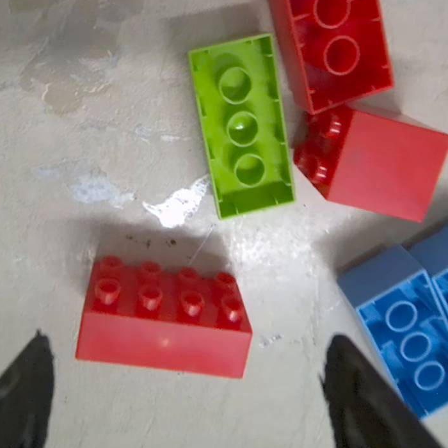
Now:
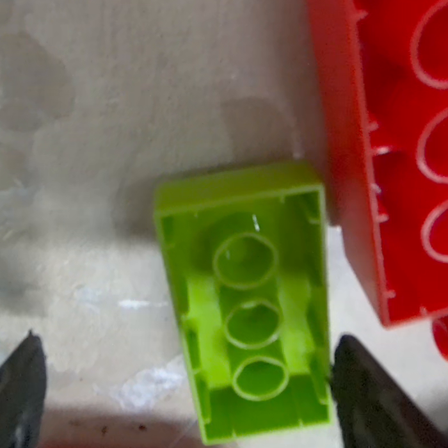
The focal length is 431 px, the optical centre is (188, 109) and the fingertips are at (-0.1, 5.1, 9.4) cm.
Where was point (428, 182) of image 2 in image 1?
[321, 28]
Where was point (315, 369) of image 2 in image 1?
[280, 162]
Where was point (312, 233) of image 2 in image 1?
[269, 64]
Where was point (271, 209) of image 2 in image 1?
[247, 51]
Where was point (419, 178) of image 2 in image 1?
[316, 26]
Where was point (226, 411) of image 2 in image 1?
[229, 199]
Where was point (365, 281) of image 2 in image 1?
[298, 93]
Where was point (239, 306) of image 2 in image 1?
[234, 116]
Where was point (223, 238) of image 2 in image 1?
[223, 71]
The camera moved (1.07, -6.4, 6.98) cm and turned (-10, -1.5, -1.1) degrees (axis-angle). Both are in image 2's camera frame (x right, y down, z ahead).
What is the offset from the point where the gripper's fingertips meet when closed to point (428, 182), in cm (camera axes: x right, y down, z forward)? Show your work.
In image 1: (321, 28)
Lens distortion: small
With the camera's turn undone = (321, 28) rotated by (10, 1.5, 1.1) degrees = (343, -52)
Parallax in y = -52 - 182 = -234 px
Pixels from centre = -52 - 109 = -161 px
Depth = (focal length * move down - pixels from centre * move ahead) / parallax = (431 * (-6.4) - (-161) * 6.98) / (-234) = (-2758.4 - (-1123.78)) / (-234) = -1634.62 / (-234) = 7.0 cm
Right of the camera = (x - centre x) * depth / focal length = (428 - 188) * 7.0 / 431 = 3.9 cm
Down from the camera = (y - centre y) * depth / focal length = (182 - 109) * 7.0 / 431 = 1.2 cm
Offset = (right, down, depth) - fingertips = (3.9, 1.2, 7.0) - (-0.1, 5.1, 9.4) = (4.0, -3.9, -2.4) cm
If I closed now, would that point be between the fingertips? no
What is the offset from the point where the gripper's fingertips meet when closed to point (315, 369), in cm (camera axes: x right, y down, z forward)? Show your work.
In image 1: (280, 162)
Lens distortion: small
With the camera's turn undone = (280, 162) rotated by (10, 1.5, 1.1) degrees = (291, 88)
Parallax in y = 88 - 369 = -281 px
Pixels from centre = 88 - 109 = -21 px
Depth = (focal length * move down - pixels from centre * move ahead) / parallax = (431 * (-6.4) - (-21) * 6.98) / (-281) = (-2758.4 - (-146.58)) / (-281) = -2611.82 / (-281) = 9.3 cm
Right of the camera: about 2.8 cm
Down from the camera: about 5.3 cm
Offset = (right, down, depth) - fingertips = (2.8, 5.3, 9.3) - (-0.1, 5.1, 9.4) = (2.9, 0.2, -0.1) cm
If I closed now, would that point be between the fingertips? maybe
